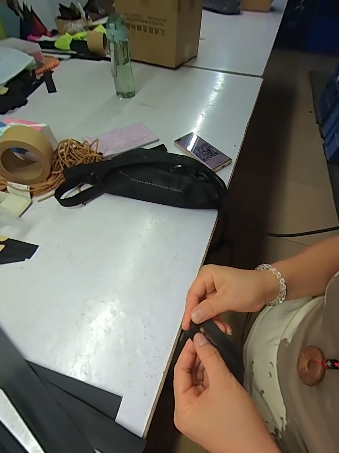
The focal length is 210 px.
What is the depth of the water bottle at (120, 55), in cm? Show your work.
Opposite edges: (114, 12), (125, 98)
Physical size across the view ≈ 29.4 cm
Apparent size = √((125 - 114)² + (98 - 12)²) = 87 px
Depth = focal length × physical size / apparent size = 210 × 29.4 / 87 = 71.0 cm
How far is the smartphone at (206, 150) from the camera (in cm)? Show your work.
Opposite edges: (180, 137), (224, 167)
Physical size across the view ≈ 14.7 cm
Apparent size = √((224 - 180)² + (167 - 137)²) = 53 px
Depth = focal length × physical size / apparent size = 210 × 14.7 / 53 = 58.2 cm
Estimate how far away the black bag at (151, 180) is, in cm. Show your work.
Opposite edges: (55, 190), (226, 192)
Physical size across the view ≈ 39.0 cm
Apparent size = √((226 - 55)² + (192 - 190)²) = 171 px
Depth = focal length × physical size / apparent size = 210 × 39.0 / 171 = 47.9 cm
